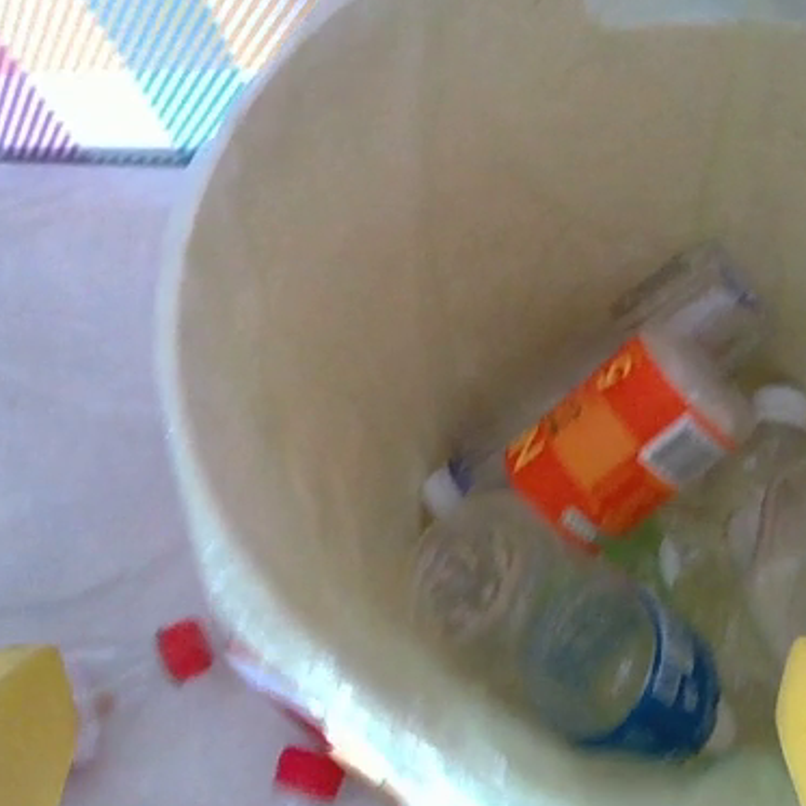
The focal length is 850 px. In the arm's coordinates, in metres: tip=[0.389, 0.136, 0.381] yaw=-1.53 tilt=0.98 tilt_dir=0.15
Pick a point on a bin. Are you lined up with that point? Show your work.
Bin: pixel (379, 212)
Going straight down, the gripper lands at: (488, 749)
Offset right in the picture ≈ -0.034 m
Offset up in the picture ≈ 0.177 m
Picture right, in the arm's axes = (cos(yaw), sin(yaw)) = (cos(-1.53), sin(-1.53)) = (0.041, -0.999)
Picture up, in the arm's axes = (-sin(yaw), cos(yaw)) = (0.999, 0.041)
Move = offset right · picture right + offset up · picture up = -0.034 · (0.041, -0.999) + 0.177 · (0.999, 0.041) = (0.175, 0.041) m
Target = tip + move = (0.389, 0.136) + (0.175, 0.041) = (0.564, 0.177) m
Distance to move = √(0.175² + 0.041²) = 0.180 m
Lined up (within 0.02 m)? 0.180 ≥ 0.02, so no
